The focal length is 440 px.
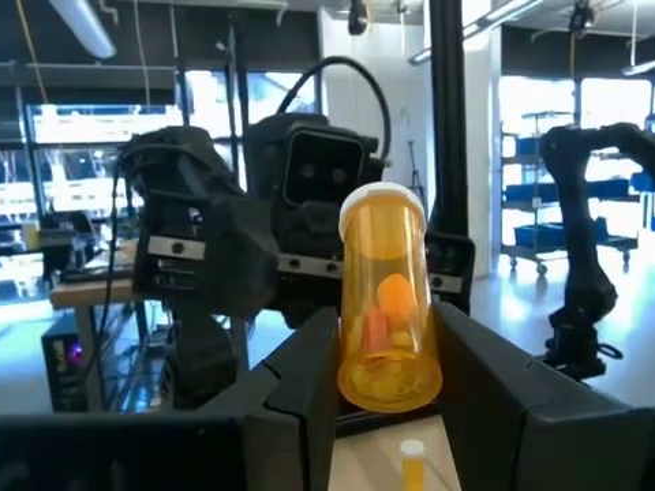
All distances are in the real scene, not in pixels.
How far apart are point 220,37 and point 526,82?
3229 mm

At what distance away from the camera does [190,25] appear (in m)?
4.283

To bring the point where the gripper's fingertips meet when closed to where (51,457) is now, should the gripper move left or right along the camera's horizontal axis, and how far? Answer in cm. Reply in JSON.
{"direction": "left", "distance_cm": 3.6}

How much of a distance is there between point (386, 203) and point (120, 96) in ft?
15.437

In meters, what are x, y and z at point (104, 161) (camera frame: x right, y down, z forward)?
(-2.043, -0.770, 4.099)

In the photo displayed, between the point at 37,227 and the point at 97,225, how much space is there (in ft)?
1.516

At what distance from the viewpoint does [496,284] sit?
4.404 metres

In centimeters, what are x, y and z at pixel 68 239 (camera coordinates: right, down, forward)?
(-216.2, -5.1, 373.9)

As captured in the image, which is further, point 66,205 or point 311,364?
point 66,205

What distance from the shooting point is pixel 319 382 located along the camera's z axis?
0.070m

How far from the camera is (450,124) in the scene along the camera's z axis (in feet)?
1.918

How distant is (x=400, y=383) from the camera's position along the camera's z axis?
0.310ft

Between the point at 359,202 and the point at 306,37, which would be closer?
the point at 359,202

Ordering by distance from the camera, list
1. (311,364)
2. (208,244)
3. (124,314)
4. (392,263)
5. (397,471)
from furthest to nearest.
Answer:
(124,314), (397,471), (208,244), (392,263), (311,364)

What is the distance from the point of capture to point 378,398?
0.097m

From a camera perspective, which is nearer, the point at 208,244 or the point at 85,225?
the point at 208,244

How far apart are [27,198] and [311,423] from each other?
4.680m

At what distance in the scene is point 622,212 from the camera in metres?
4.692

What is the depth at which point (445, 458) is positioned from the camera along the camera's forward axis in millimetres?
541

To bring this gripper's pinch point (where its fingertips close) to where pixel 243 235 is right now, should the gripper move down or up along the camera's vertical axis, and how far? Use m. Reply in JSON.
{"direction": "up", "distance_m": 0.025}

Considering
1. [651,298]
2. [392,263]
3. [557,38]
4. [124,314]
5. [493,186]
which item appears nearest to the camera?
[392,263]

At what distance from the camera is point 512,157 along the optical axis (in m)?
4.540

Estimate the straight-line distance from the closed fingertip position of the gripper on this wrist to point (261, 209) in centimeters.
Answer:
13.4

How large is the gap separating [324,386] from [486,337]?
0.033 m

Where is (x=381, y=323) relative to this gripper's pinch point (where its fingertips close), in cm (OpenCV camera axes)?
(-0.1, -0.3, -1.2)

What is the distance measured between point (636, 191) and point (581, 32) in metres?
1.791

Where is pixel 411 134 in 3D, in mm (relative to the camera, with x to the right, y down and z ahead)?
(880, -1160, 4597)
